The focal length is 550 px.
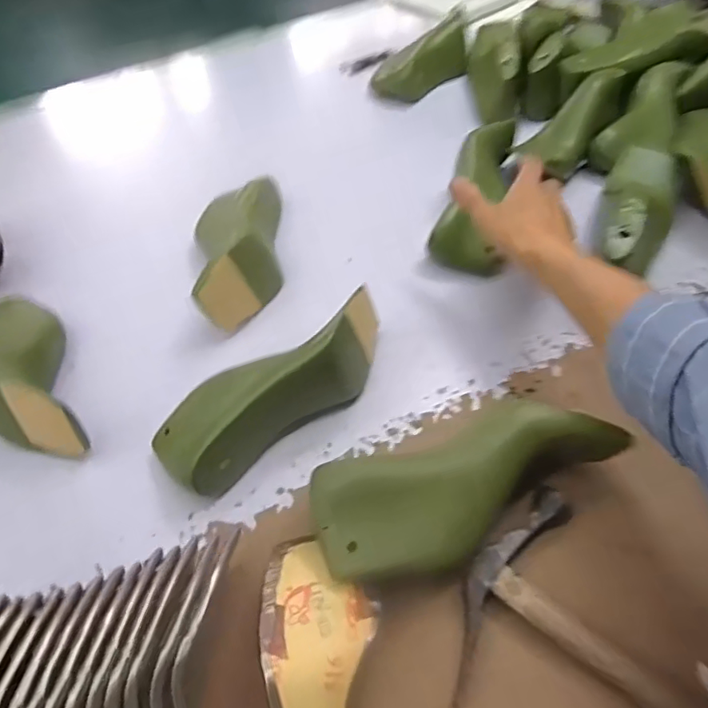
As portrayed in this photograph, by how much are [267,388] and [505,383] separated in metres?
0.218

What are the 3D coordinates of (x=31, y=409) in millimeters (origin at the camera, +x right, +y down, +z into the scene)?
(-257, 44, 440)

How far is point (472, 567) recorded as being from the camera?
366 millimetres

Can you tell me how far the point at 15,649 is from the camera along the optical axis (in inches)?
12.22

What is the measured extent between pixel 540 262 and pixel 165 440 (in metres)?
0.337

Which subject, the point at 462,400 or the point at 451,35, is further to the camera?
the point at 451,35

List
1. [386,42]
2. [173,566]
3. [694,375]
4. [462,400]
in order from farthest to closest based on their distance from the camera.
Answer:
[386,42]
[462,400]
[173,566]
[694,375]

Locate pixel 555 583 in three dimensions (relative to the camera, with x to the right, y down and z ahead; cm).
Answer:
(14.1, 16.0, 38.5)

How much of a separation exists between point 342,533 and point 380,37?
1.138 metres

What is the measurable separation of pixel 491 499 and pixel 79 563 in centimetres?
38.1

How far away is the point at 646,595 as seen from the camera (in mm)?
372

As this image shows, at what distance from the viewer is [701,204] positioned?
2.043 feet

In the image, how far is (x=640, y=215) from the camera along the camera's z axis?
20.37 inches

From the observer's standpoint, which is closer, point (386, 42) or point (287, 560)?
point (287, 560)

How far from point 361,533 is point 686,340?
0.231 m

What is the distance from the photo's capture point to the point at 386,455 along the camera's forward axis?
15.06 inches

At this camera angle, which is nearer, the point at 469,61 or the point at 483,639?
the point at 483,639

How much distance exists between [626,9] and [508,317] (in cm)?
65.1

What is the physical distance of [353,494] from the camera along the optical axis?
370 mm

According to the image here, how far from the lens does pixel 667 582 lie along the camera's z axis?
378mm

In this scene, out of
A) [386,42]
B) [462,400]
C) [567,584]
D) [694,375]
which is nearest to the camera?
[694,375]

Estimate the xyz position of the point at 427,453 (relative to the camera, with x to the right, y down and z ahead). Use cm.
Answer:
(5.1, 6.8, 38.0)

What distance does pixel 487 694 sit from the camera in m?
0.342
